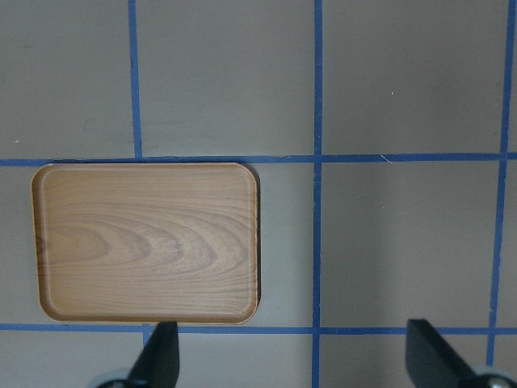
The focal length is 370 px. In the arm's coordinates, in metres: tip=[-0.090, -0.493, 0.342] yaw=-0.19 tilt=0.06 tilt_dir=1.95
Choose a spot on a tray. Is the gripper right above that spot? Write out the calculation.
Tray: pixel (148, 242)
Where the gripper would land: (280, 221)
Error right in the image ≈ -0.186 m
Error up in the image ≈ -0.025 m
Image right, in the arm's axes = (cos(yaw), sin(yaw)) = (cos(-0.19), sin(-0.19)) = (0.982, -0.189)
Image up, in the arm's axes = (-sin(yaw), cos(yaw)) = (0.189, 0.982)
Move = error right × image right + error up × image up = -0.186 × (0.982, -0.189) + (-0.025) × (0.189, 0.982) = (-0.187, 0.011) m
Target = tip + move = (-0.090, -0.493) + (-0.187, 0.011) = (-0.277, -0.482) m
Distance to move = √((-0.187)² + 0.011²) = 0.187 m
Lined up (within 0.02 m)? 0.187 ≥ 0.02, so no
